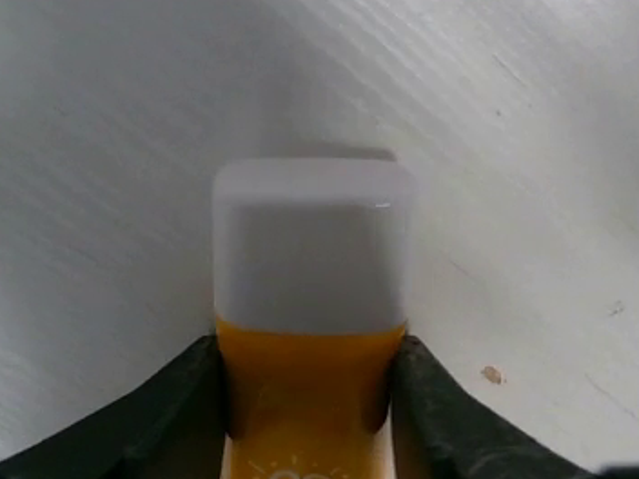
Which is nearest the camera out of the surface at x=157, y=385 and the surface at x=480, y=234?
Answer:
The surface at x=157, y=385
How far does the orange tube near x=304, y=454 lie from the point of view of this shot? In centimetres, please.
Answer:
~13.1 cm
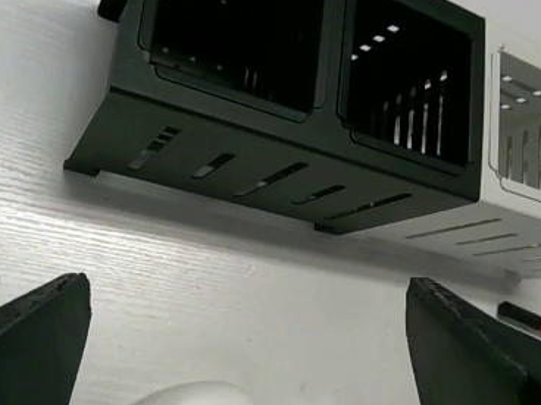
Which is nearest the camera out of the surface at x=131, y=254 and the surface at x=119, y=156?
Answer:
The surface at x=119, y=156
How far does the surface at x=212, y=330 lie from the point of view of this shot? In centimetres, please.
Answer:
~35.1 cm
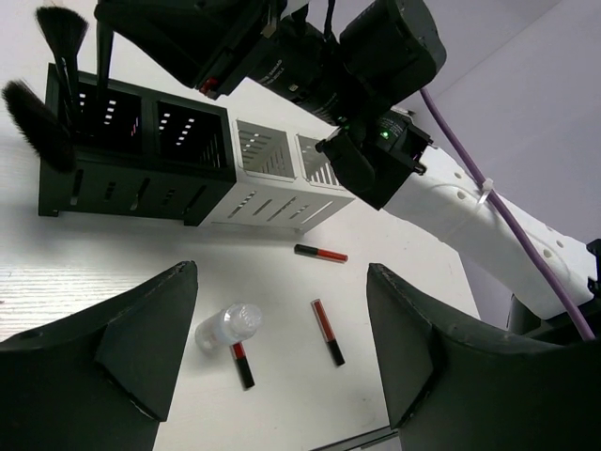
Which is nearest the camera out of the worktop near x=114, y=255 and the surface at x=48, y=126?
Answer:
The surface at x=48, y=126
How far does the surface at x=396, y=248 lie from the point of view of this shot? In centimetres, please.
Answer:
~74.6 cm
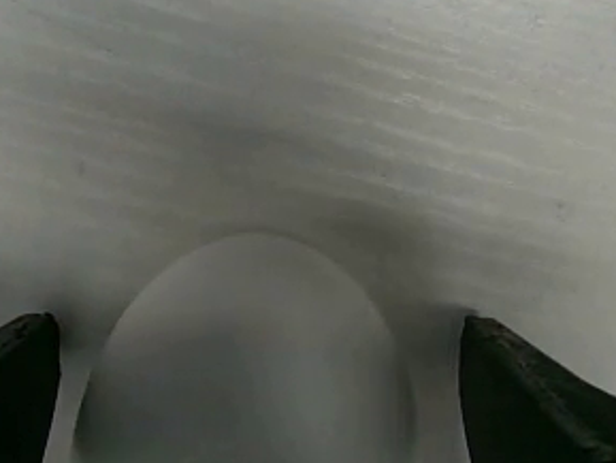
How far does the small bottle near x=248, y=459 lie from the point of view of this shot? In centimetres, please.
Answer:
~14.1 cm
